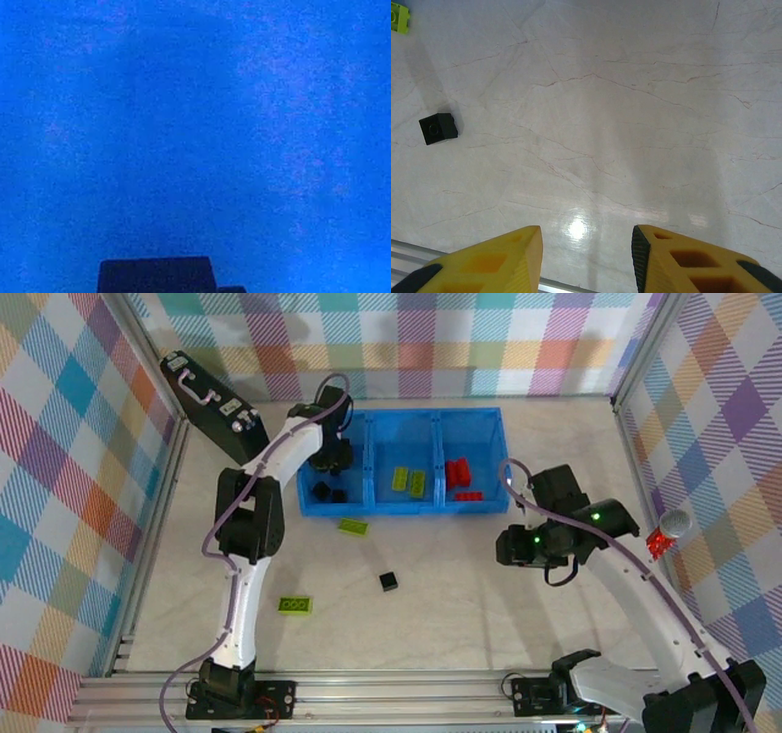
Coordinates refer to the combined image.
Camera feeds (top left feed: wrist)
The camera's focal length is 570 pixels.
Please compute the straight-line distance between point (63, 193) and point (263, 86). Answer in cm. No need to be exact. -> 4 cm
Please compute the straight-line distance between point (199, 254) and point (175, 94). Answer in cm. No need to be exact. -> 3 cm
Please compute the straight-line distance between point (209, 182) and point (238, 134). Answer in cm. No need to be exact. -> 1 cm
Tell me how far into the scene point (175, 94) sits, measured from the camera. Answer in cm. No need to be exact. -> 11 cm
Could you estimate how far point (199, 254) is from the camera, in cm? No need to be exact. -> 12 cm
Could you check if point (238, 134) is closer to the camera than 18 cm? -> Yes
